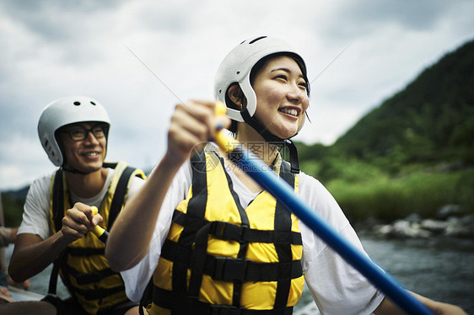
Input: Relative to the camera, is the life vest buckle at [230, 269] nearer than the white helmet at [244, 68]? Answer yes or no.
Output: Yes.
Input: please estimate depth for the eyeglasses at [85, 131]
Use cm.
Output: 129.4 centimeters.
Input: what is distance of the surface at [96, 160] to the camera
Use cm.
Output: 124.1 centimeters.
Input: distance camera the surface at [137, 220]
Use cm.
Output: 66.7 centimeters.
